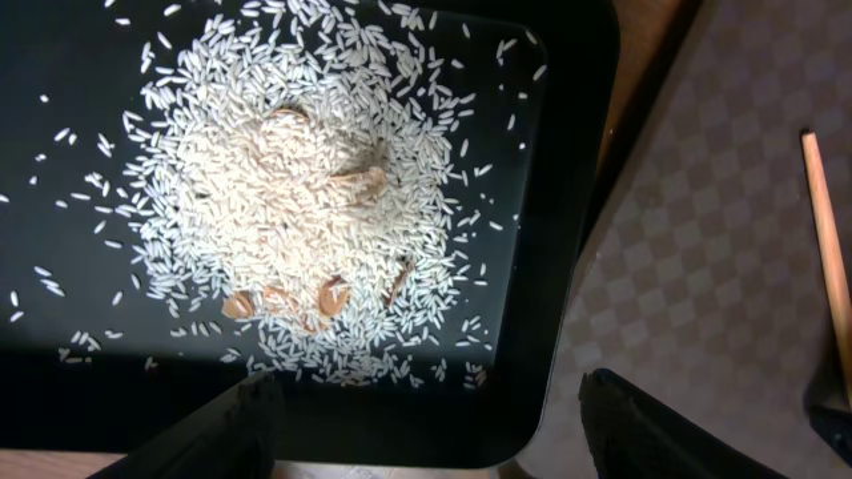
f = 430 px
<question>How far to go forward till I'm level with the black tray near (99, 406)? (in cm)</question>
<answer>5.8 centimetres</answer>
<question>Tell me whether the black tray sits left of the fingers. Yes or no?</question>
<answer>yes</answer>
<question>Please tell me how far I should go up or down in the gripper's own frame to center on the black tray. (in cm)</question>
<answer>down 6.7 centimetres</answer>
